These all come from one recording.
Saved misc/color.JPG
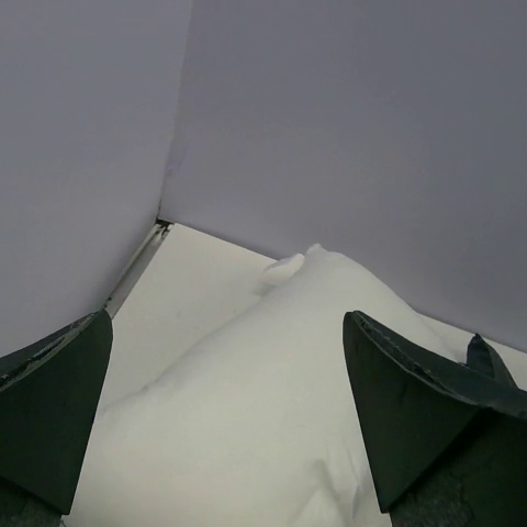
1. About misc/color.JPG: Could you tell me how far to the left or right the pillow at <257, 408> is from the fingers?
About 0.8 inches to the right, I think.
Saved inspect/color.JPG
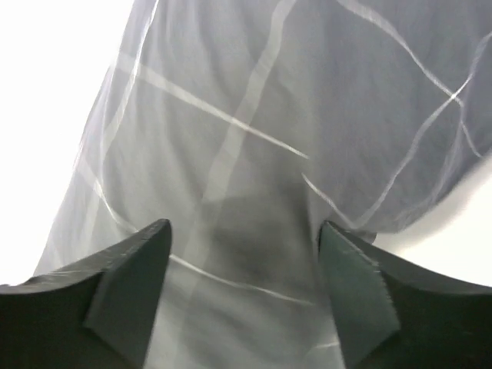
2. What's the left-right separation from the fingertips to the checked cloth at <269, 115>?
0.6 inches to the right, roughly.
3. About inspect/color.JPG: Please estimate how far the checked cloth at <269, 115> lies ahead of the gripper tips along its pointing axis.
That'd be 1.9 inches.
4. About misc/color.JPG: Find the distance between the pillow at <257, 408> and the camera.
18.7 inches.
